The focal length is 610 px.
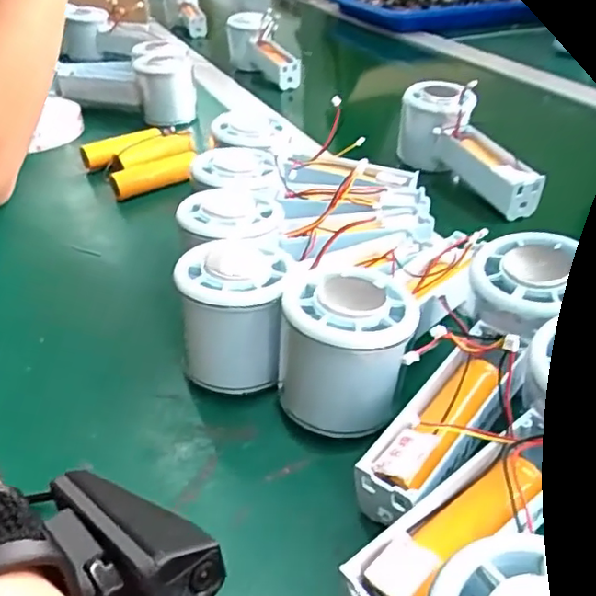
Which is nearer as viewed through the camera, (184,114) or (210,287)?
(210,287)

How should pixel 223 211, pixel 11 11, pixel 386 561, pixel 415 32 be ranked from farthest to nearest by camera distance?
pixel 415 32
pixel 11 11
pixel 223 211
pixel 386 561

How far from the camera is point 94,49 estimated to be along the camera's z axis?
81.8cm

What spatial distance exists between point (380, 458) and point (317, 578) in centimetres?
4.9

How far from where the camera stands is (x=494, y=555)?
0.532 feet

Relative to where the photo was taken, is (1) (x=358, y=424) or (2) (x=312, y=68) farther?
(2) (x=312, y=68)

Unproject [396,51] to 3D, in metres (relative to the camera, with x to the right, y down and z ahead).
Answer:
(0.158, -0.396, 0.978)

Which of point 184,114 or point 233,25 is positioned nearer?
point 184,114

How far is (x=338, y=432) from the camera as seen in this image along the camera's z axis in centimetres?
26.4

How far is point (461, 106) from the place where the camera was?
0.479 metres

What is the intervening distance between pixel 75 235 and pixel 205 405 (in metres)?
0.221

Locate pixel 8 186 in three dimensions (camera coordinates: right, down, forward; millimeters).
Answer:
(-217, -84, 458)

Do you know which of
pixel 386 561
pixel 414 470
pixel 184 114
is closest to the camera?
pixel 386 561

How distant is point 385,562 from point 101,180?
15.95 inches

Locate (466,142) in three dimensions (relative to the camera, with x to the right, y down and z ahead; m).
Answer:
(0.132, -0.122, 0.476)

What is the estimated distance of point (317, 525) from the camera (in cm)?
24.1

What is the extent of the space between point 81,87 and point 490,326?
1.774 ft

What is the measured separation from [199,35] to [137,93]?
38.8 centimetres

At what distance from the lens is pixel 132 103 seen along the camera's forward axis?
0.634 meters

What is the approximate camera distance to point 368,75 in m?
1.147

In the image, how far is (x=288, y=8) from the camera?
1391mm

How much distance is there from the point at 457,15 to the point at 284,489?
82.9 centimetres

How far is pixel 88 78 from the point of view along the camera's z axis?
0.638 metres
